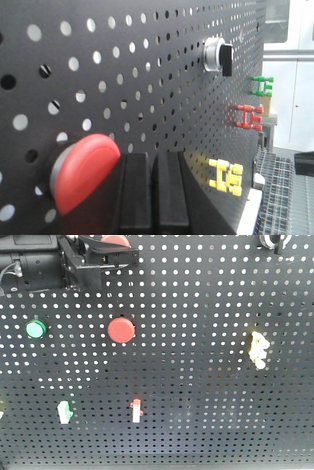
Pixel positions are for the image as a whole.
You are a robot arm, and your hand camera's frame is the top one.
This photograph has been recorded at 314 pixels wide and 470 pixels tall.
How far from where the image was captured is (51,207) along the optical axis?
126 millimetres

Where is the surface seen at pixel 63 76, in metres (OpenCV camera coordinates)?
(-0.046, -0.020, 0.118)

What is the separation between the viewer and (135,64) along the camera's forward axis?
0.163m

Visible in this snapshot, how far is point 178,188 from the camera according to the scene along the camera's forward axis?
0.083m

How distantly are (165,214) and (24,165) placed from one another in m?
0.072

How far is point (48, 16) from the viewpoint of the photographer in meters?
0.108

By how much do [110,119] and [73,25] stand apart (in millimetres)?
58

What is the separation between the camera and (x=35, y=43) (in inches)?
4.09

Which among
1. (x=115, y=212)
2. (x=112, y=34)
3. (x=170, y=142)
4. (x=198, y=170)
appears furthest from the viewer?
(x=198, y=170)

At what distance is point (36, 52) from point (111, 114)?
0.190 feet

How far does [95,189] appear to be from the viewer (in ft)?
0.265

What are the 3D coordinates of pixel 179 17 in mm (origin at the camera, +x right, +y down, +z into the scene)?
(19, -86, 208)

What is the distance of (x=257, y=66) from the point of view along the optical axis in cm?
57.5

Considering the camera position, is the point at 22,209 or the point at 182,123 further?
the point at 182,123

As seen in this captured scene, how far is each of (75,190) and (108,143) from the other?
0.029 metres

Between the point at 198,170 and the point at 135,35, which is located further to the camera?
the point at 198,170

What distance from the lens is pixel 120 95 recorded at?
0.154m
